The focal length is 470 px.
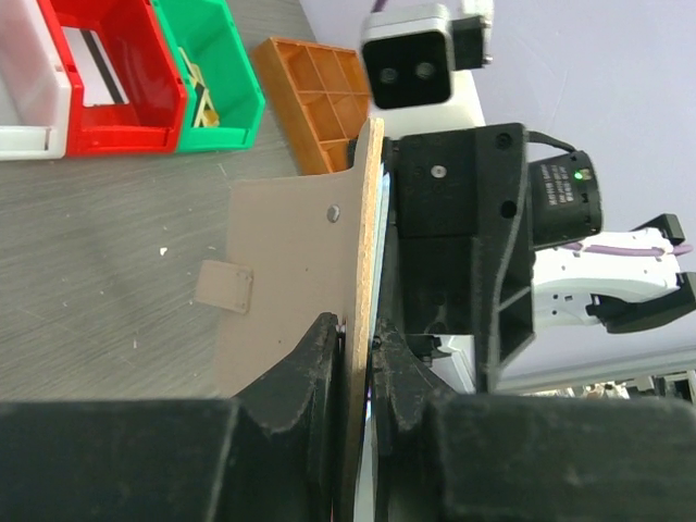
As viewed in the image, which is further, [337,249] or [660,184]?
[660,184]

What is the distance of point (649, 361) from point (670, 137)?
37.3 centimetres

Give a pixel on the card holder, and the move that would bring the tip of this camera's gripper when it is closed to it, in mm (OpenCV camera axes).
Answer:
(300,261), offset (-18, -19, 23)

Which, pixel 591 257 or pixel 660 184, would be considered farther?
pixel 660 184

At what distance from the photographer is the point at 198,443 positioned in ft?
0.11

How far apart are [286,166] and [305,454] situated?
0.68 metres

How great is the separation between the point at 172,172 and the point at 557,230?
431 mm

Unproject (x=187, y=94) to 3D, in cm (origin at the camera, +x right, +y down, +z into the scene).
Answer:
(-16.9, -17.6, 49.8)

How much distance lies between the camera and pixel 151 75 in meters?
0.51

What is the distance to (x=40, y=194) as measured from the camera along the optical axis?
0.43m

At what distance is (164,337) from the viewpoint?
0.48 meters

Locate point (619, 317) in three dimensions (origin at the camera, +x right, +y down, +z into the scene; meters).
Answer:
(0.285, 0.059, 0.483)

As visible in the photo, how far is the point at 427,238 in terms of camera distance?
230 mm

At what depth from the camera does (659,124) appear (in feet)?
2.32

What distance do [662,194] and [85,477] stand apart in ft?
2.88

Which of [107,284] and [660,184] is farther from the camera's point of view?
[660,184]

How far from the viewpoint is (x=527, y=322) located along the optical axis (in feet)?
0.73

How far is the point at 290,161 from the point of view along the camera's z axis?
72.9 centimetres
